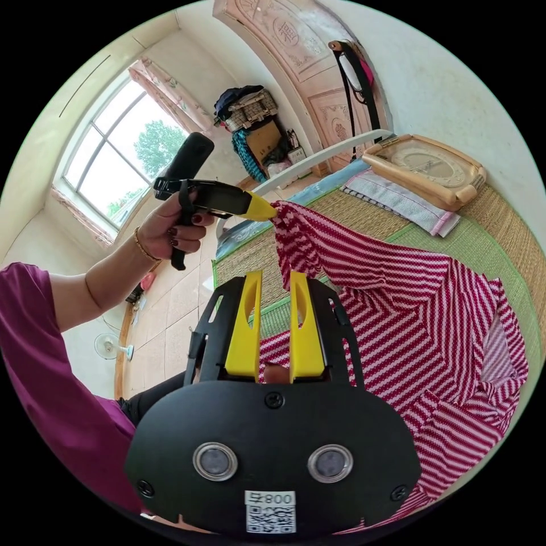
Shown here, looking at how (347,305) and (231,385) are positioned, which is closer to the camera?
(231,385)

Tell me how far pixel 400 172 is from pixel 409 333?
0.435 m

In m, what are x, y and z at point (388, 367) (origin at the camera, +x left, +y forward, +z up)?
(-0.204, 0.220, -0.162)

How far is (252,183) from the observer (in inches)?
90.09

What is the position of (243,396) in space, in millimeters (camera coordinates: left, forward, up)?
(11, 45, -40)

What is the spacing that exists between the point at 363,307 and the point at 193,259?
2.388 m

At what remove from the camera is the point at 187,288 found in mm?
1918

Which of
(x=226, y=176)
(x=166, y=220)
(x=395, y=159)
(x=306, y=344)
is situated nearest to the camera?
(x=306, y=344)

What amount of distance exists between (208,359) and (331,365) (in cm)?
5.4

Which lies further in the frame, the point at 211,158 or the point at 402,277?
the point at 211,158

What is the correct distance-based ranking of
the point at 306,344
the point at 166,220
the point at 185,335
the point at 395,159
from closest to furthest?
the point at 306,344 < the point at 166,220 < the point at 395,159 < the point at 185,335

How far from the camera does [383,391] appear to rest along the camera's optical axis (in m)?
0.203

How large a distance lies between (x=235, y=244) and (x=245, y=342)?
1.917ft

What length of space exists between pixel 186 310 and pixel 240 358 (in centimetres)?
195.3

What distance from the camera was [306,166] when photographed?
53.8 cm

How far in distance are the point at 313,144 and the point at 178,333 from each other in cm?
253.7

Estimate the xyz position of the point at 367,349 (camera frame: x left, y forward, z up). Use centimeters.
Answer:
(-17.5, 25.6, -13.6)

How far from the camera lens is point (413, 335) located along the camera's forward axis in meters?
0.220

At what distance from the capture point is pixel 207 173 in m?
2.045

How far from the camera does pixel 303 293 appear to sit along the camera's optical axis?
0.316ft

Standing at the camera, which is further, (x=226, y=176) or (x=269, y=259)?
(x=226, y=176)

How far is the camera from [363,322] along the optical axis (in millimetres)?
282

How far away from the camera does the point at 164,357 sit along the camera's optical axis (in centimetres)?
150.9
